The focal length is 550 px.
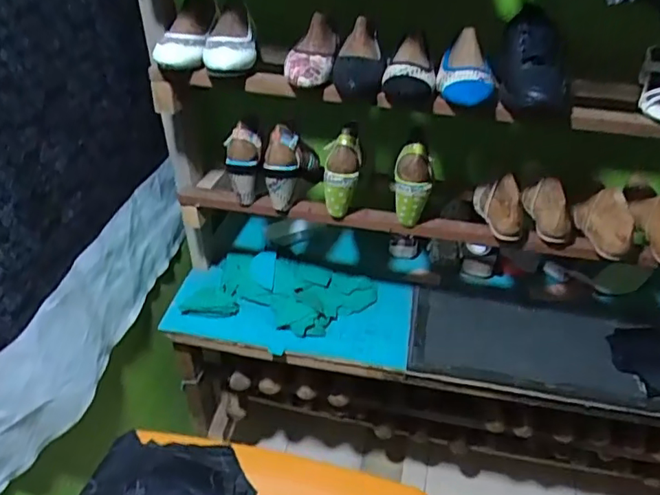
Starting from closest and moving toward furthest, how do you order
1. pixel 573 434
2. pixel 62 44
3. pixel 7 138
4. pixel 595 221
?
pixel 7 138 → pixel 62 44 → pixel 595 221 → pixel 573 434

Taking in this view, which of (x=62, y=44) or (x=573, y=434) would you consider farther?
(x=573, y=434)

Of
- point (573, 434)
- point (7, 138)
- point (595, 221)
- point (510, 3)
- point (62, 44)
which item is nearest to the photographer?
point (7, 138)

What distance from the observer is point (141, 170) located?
106.9 cm

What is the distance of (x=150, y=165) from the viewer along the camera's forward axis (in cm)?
107.7

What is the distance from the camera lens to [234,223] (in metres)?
1.343

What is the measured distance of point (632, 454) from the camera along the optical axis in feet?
3.997

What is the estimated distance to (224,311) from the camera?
117.7 centimetres

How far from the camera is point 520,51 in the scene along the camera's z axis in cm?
86.4

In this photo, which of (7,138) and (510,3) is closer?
(7,138)

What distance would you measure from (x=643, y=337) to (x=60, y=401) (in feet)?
3.732

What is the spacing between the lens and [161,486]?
0.751m

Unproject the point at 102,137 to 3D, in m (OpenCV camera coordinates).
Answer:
(-0.387, -0.187, 0.936)

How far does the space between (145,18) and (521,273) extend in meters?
0.985

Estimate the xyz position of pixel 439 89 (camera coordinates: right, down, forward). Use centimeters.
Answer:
(17.5, -25.3, 87.8)

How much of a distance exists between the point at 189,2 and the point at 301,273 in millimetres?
587

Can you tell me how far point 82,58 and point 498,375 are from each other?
0.926 metres

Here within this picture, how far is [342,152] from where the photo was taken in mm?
947

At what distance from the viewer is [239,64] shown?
866 mm

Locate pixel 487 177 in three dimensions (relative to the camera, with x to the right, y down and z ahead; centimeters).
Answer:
(35.7, -16.0, 124.7)

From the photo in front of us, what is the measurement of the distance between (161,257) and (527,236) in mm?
781

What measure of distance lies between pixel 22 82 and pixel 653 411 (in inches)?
46.87

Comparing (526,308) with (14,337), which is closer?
(14,337)
